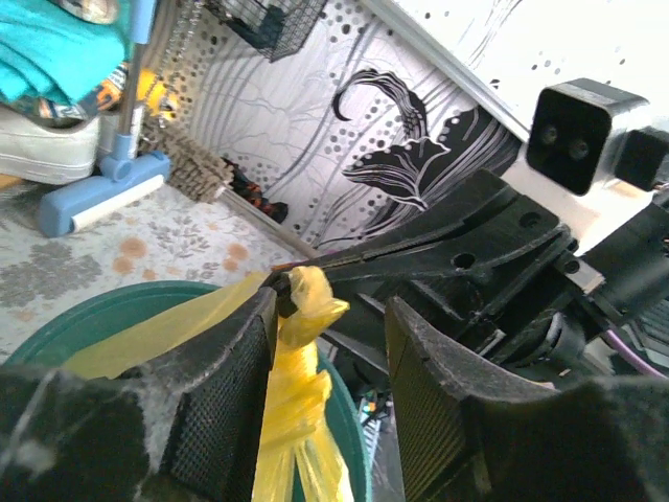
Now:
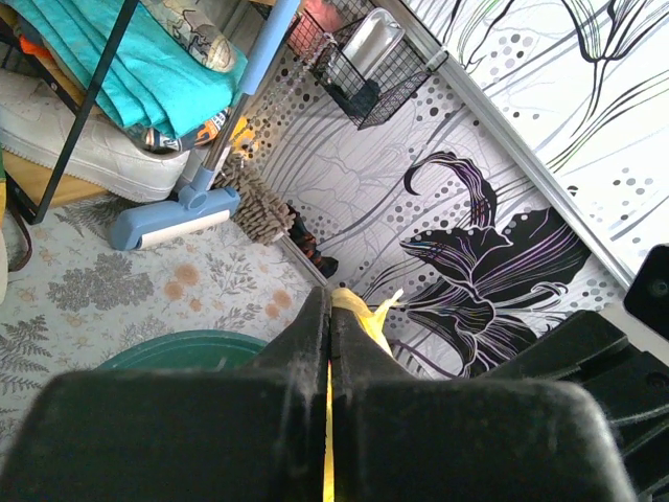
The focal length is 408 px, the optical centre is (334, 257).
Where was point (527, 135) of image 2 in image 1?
[441, 35]
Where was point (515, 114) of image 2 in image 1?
[426, 15]
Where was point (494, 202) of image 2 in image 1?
[424, 111]
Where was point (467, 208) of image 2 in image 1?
[399, 123]
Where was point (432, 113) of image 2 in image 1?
[344, 31]
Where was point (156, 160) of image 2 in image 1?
[64, 135]
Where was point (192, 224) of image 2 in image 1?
[125, 195]
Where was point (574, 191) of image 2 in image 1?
[496, 85]
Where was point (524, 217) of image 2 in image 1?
[454, 120]
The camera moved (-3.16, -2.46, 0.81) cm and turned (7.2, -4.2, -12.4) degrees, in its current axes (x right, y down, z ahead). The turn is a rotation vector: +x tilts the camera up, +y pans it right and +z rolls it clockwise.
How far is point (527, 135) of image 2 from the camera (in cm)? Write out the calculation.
Same point in image 1: (441, 35)
Lens distortion: small
Corrected for the turn = (441, 35) rotated by (-7.2, 4.2, 12.4) degrees = (506, 122)
Parallax in x = 506 - 527 = -21 px
Pixels from centre = 506 - 334 = 172 px
Depth = (focal length * move right - pixels from centre * move ahead) / parallax = (408 * (-3.16) - 172 * 0.81) / (-21) = (-1289.28 - 139.32) / (-21) = -1428.6 / (-21) = 68.0 cm
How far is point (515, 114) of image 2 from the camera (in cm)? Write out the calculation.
Same point in image 1: (426, 15)
Lens distortion: small
Corrected for the turn = (426, 15) rotated by (-7.2, 4.2, 12.4) degrees = (494, 102)
Parallax in x = 494 - 515 = -21 px
Pixels from centre = 494 - 334 = 160 px
Depth = (focal length * move right - pixels from centre * move ahead) / parallax = (408 * (-3.16) - 160 * 0.81) / (-21) = (-1289.28 - 129.6) / (-21) = -1418.88 / (-21) = 67.6 cm
